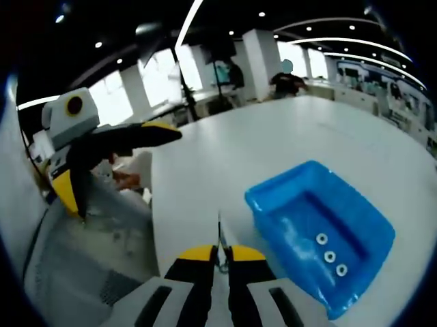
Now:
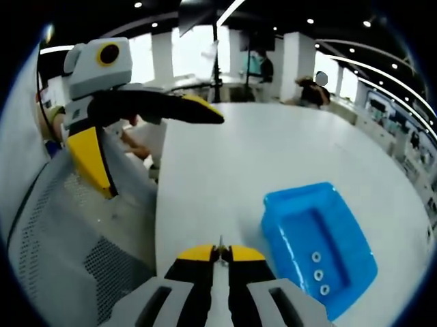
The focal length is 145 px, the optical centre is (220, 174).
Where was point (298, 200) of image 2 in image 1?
[284, 188]
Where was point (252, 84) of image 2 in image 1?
[226, 93]
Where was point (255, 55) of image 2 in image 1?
[221, 64]
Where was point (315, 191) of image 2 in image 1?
[300, 173]
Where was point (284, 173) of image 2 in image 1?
[269, 167]
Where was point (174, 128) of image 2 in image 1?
[159, 156]
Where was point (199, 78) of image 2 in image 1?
[172, 102]
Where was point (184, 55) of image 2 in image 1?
[155, 83]
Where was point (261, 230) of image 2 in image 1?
[256, 229]
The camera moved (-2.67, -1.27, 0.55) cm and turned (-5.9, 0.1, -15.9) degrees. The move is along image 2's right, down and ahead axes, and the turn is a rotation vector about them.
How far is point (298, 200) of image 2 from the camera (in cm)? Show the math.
Match in image 1: (284, 188)
Lens distortion: too large to triangulate
Depth ≈ 17.7 cm
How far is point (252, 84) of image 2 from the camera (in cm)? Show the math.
Match in image 1: (226, 93)
Lens distortion: too large to triangulate
Depth ≈ 175.0 cm
